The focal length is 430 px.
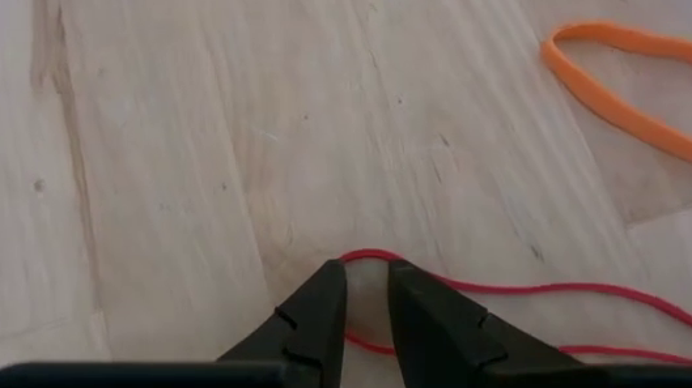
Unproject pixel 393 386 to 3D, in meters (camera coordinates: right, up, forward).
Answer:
(0.012, -0.048, 0.105)

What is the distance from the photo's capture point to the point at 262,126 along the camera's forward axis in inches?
4.83

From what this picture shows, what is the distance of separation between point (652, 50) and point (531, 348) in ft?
0.33

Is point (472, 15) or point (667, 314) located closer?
point (667, 314)

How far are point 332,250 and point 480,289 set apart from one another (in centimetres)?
3.9

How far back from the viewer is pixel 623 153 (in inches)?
4.52

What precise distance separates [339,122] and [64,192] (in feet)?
0.28

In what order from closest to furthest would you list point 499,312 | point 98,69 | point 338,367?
1. point 338,367
2. point 499,312
3. point 98,69

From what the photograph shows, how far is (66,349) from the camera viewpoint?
111 mm

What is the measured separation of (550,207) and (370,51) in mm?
66

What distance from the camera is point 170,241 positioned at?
0.12 meters

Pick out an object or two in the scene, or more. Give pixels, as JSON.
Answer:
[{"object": "orange band", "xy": [648, 90]}, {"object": "red band", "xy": [534, 289]}]

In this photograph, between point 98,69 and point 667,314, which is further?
point 98,69

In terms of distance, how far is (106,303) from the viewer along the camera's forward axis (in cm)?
11.3

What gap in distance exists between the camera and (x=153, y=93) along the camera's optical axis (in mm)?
127

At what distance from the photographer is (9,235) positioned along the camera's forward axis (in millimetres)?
120

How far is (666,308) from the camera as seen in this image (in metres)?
0.10

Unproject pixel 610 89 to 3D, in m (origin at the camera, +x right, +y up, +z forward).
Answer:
(0.072, 0.028, 0.119)
